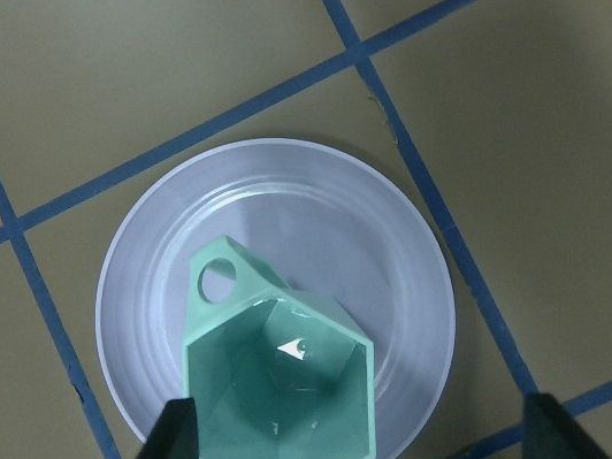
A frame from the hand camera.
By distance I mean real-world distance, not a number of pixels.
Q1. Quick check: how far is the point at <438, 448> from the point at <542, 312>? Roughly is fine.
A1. 0.10 m.

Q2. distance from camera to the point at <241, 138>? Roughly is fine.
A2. 0.32 m.

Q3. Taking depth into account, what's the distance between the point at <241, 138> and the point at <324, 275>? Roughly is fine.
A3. 0.10 m.

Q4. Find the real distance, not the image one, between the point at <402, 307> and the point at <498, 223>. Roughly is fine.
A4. 0.07 m.

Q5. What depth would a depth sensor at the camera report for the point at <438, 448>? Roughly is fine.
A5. 0.31 m.

